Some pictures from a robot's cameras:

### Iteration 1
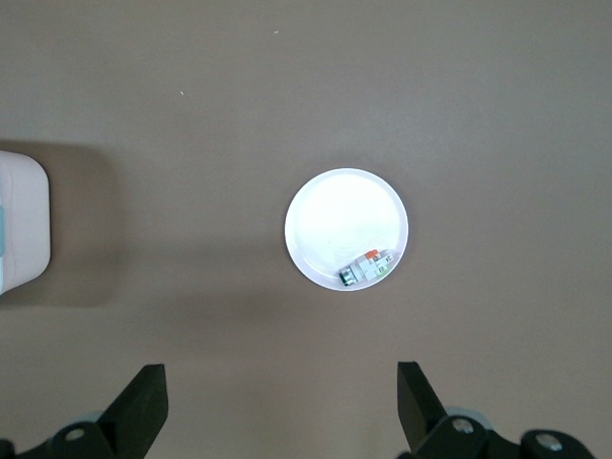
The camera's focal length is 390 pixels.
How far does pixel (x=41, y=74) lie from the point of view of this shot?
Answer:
It's 59.1 centimeters away.

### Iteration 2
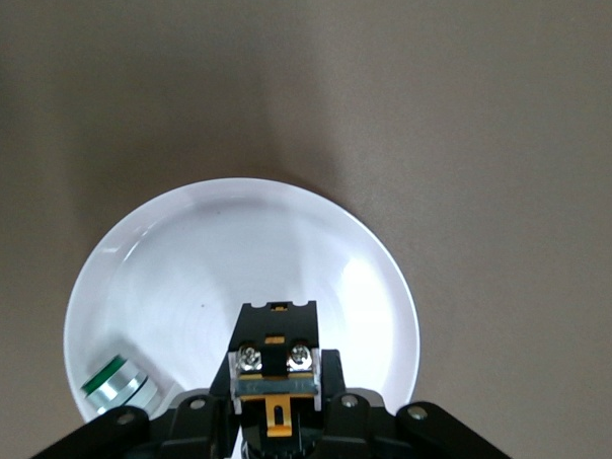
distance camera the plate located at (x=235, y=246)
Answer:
Looks like 20.8 centimeters.
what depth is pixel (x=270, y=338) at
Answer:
About 13.1 centimeters from the camera.
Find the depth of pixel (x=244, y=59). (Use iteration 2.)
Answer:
Pixel (x=244, y=59) sits about 19.7 centimeters away.
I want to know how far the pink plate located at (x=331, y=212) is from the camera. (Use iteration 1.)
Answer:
59.7 centimeters from the camera.
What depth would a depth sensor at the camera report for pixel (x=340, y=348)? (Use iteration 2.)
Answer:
Looks like 21.9 centimeters.
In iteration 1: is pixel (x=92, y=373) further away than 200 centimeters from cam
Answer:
No
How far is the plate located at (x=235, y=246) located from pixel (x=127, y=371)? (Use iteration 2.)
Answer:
Looks like 8.5 centimeters.
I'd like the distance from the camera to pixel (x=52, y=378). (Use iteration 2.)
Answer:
It's about 22.2 centimeters away.
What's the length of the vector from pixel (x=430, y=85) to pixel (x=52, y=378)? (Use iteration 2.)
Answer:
Approximately 26.4 centimeters.
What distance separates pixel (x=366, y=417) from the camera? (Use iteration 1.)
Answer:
63.6 centimeters from the camera.
